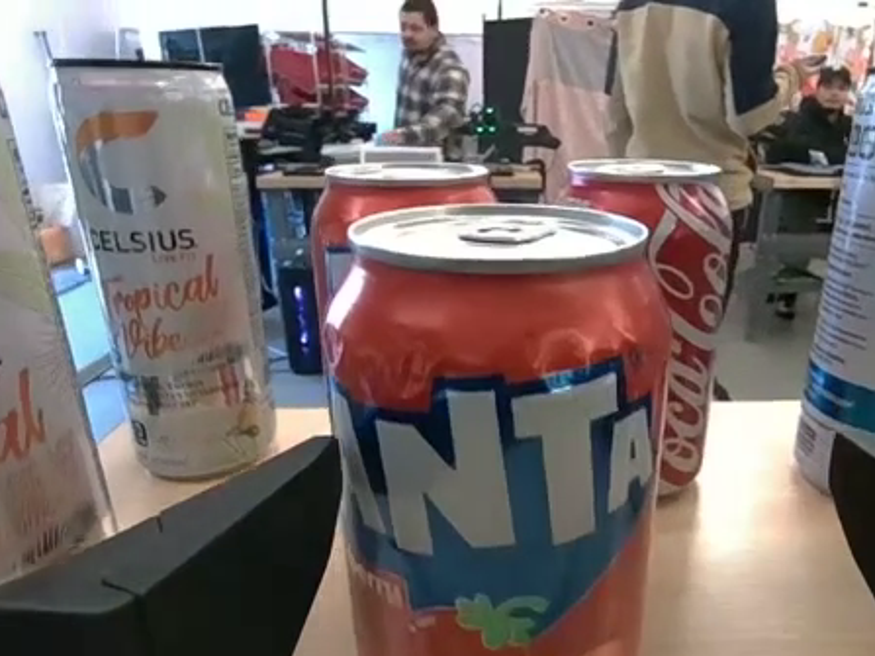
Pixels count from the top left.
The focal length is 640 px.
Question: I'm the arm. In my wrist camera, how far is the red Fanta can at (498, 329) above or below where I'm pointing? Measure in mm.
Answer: Roughly 28 millimeters up.

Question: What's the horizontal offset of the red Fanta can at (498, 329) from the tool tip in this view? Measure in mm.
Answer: It comes to 14 millimeters to the left.

